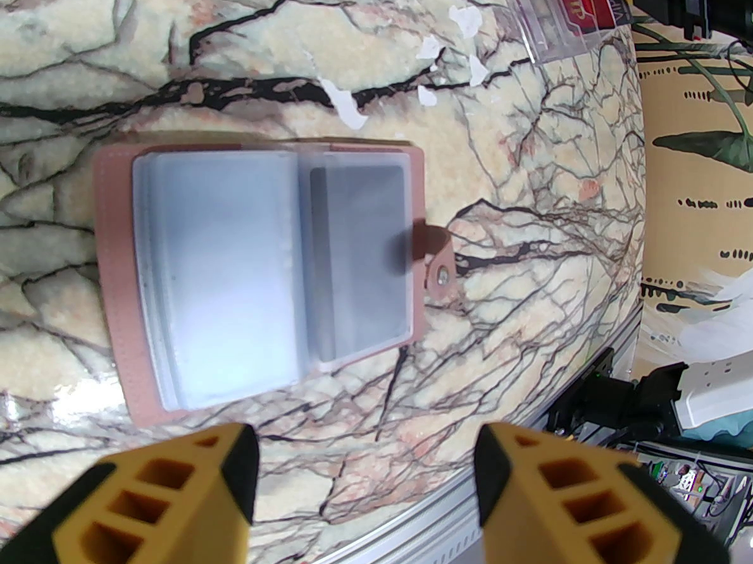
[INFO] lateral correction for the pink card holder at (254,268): 34 mm left
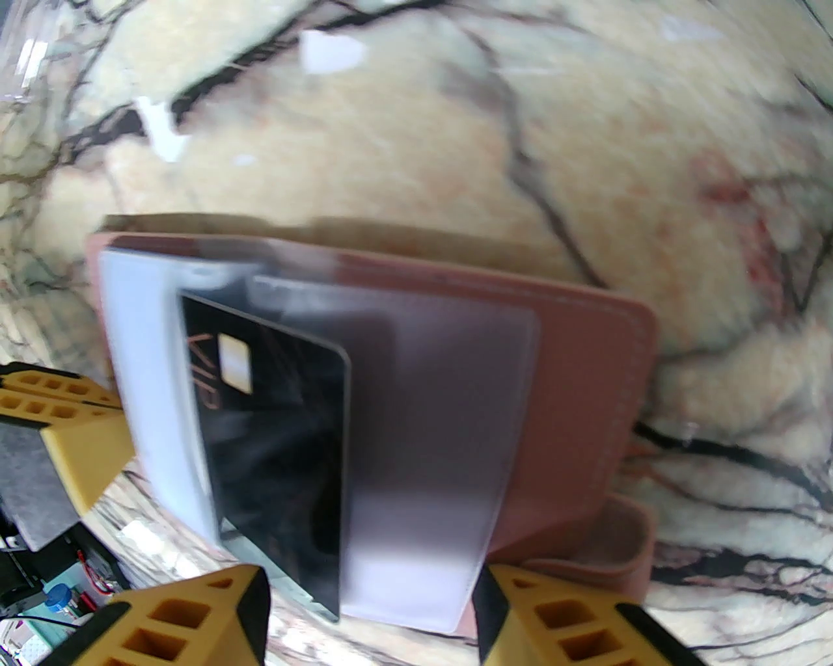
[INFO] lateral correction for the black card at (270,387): 23 mm left
